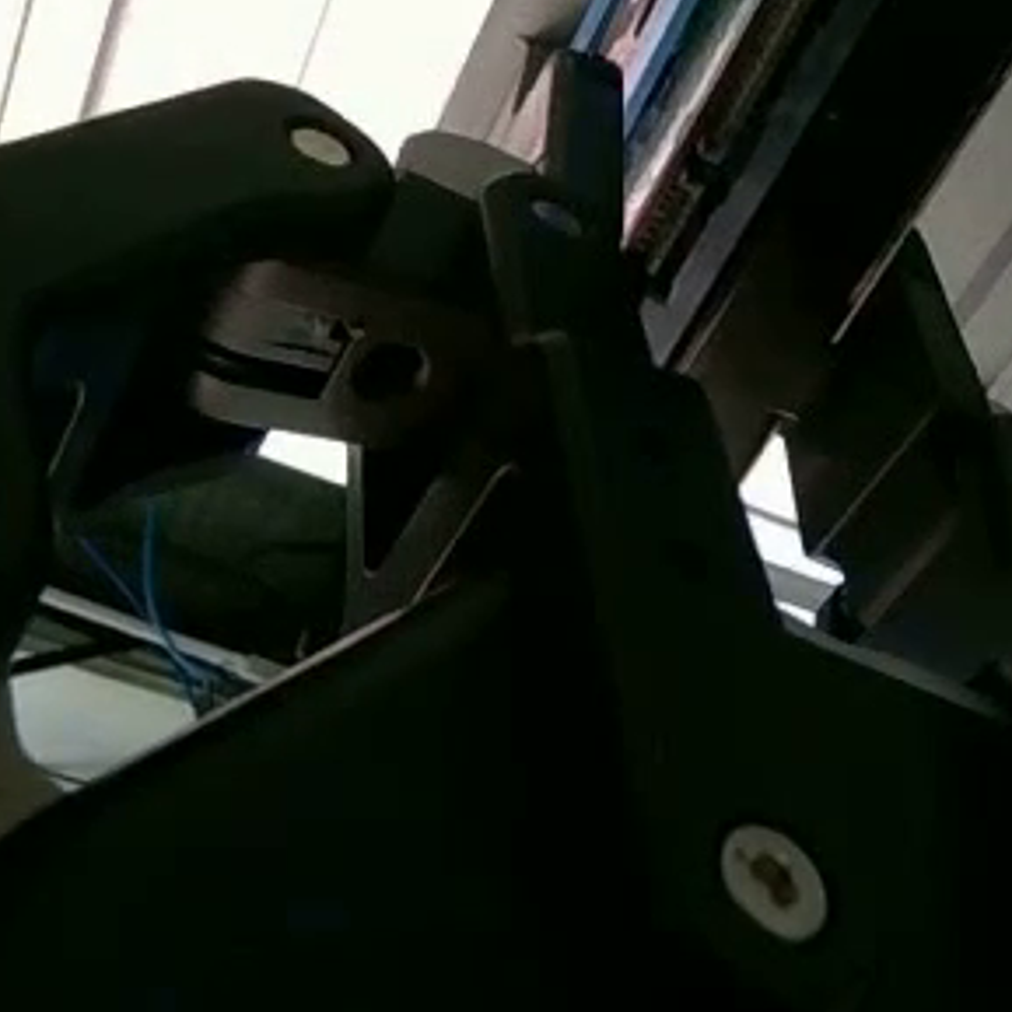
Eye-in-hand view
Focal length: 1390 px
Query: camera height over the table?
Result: 26.8 cm
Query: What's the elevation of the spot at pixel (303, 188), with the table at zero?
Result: 17.6 cm
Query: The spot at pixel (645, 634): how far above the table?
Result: 21.2 cm
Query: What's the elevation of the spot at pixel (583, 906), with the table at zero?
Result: 22.5 cm
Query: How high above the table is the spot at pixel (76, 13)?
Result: 0.0 cm
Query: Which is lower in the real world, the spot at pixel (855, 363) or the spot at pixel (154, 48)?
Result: the spot at pixel (154, 48)
